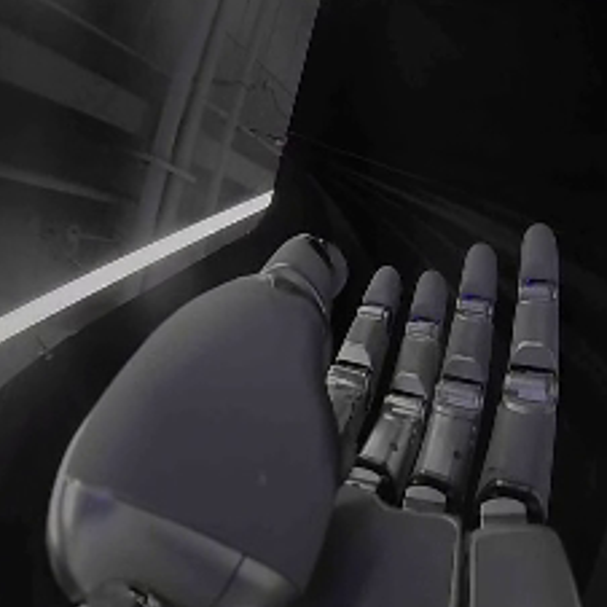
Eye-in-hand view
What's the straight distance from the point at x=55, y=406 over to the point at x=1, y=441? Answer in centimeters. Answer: 14.4 cm
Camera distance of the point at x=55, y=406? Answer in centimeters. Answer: 72.6 cm
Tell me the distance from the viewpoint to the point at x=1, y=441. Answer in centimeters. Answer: 62.3 cm
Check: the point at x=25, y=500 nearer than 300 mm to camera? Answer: nope
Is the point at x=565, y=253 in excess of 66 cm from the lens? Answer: yep
